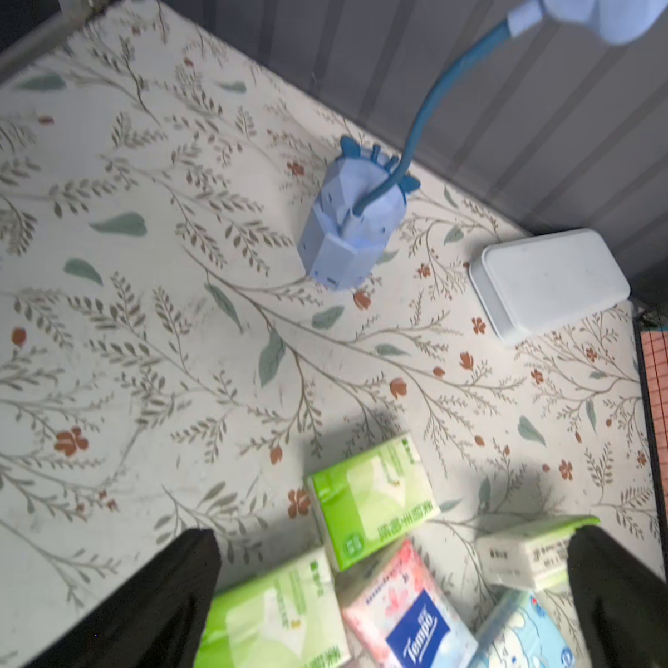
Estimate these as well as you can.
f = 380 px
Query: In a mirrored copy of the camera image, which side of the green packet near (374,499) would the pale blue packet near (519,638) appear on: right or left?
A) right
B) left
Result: B
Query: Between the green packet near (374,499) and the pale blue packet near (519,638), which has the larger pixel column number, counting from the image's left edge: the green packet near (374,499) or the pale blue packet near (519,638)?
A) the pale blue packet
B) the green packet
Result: A
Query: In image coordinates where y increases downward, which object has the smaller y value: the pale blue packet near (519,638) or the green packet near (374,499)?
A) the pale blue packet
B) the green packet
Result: B
